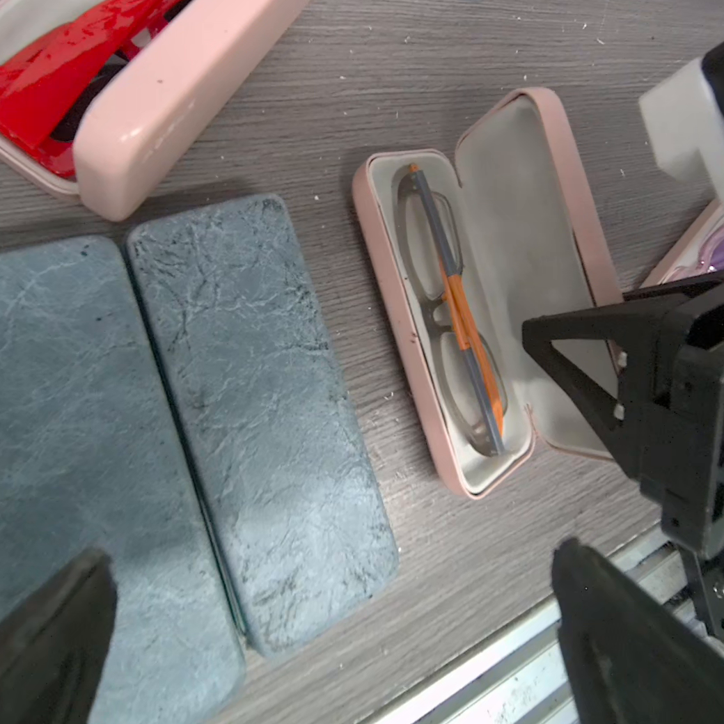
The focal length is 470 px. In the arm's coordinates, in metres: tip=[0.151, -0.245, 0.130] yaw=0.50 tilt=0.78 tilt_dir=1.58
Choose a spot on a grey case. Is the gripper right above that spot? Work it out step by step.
Grey case: pixel (294, 506)
Where the gripper would land: (231, 508)
Offset right in the image ≈ 0.025 m
Offset up in the image ≈ -0.001 m
Image right, in the arm's axes = (cos(yaw), sin(yaw)) = (cos(0.50), sin(0.50)) = (0.878, 0.479)
Image up, in the arm's axes = (-sin(yaw), cos(yaw)) = (-0.479, 0.878)
Move = offset right × image right + offset up × image up = 0.025 × (0.878, 0.479) + (-0.001) × (-0.479, 0.878) = (0.022, 0.011) m
Target = tip + move = (0.151, -0.245) + (0.022, 0.011) = (0.173, -0.234) m
Distance to move = √(0.022² + 0.011²) = 0.025 m
Lined up (within 0.02 m)? 0.025 ≥ 0.02, so no
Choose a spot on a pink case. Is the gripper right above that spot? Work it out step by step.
Pink case: pixel (512, 186)
Where the gripper would land: (231, 508)
Offset right in the image ≈ 0.121 m
Offset up in the image ≈ 0.128 m
Image right, in the arm's axes = (cos(yaw), sin(yaw)) = (cos(0.50), sin(0.50)) = (0.878, 0.479)
Image up, in the arm's axes = (-sin(yaw), cos(yaw)) = (-0.479, 0.878)
Move = offset right × image right + offset up × image up = 0.121 × (0.878, 0.479) + 0.128 × (-0.479, 0.878) = (0.045, 0.170) m
Target = tip + move = (0.151, -0.245) + (0.045, 0.170) = (0.196, -0.075) m
Distance to move = √(0.045² + 0.170²) = 0.176 m
Lined up (within 0.02 m)? 0.176 ≥ 0.02, so no
